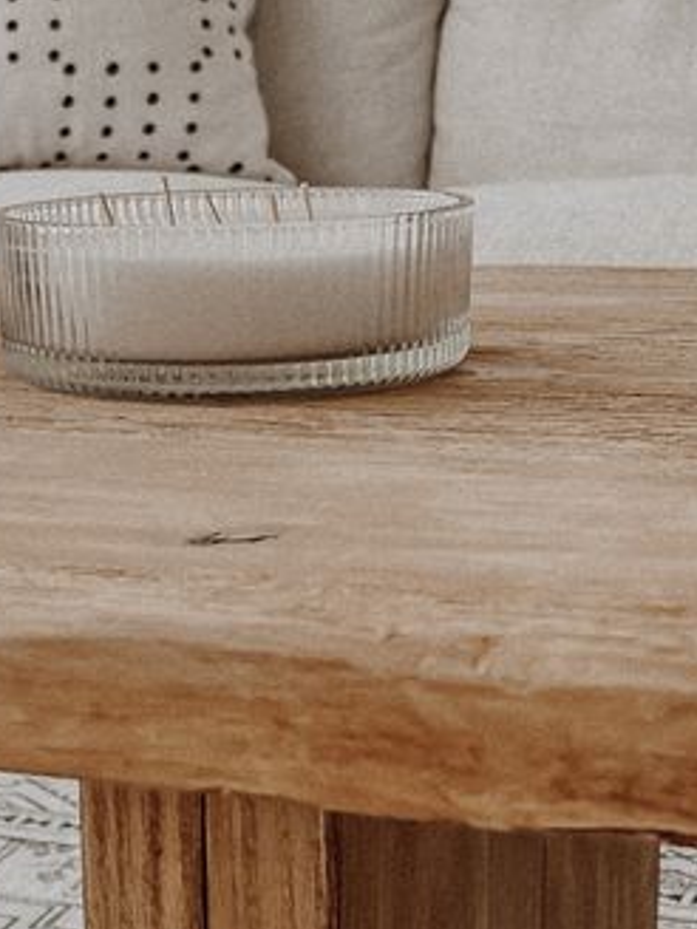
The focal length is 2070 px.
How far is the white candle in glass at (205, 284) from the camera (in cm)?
78.5
